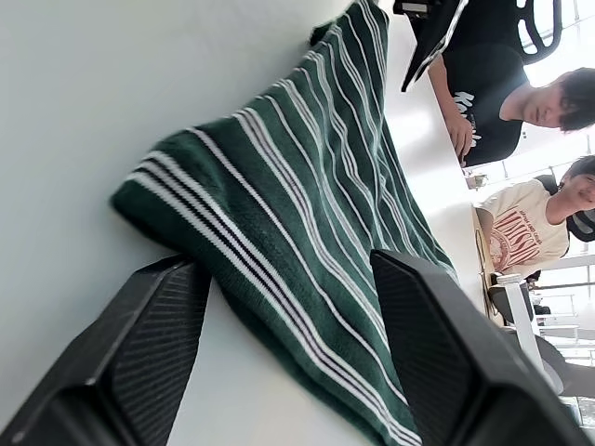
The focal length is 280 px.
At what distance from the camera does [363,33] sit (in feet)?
0.685

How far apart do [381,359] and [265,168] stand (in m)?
0.115

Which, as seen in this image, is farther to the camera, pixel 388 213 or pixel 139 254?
pixel 388 213

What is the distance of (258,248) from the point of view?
0.094 meters

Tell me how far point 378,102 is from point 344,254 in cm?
15.3

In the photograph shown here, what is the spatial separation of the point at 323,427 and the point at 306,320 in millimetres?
59

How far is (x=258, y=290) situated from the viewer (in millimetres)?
94

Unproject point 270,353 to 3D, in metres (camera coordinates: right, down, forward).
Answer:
(-0.010, 0.045, 0.111)

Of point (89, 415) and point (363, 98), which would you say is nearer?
point (89, 415)

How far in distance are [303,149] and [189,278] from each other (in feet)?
0.249

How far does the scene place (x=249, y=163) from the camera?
96 millimetres

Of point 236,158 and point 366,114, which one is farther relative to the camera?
point 366,114

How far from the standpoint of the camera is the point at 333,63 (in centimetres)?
17.8

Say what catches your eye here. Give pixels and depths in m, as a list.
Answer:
- striped hem (307,214): 0.122 m

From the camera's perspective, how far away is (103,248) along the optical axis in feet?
0.252

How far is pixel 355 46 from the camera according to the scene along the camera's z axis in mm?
203

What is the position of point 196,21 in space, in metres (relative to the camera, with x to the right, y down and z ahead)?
(-0.045, -0.097, 0.127)

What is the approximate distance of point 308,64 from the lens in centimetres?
14.7
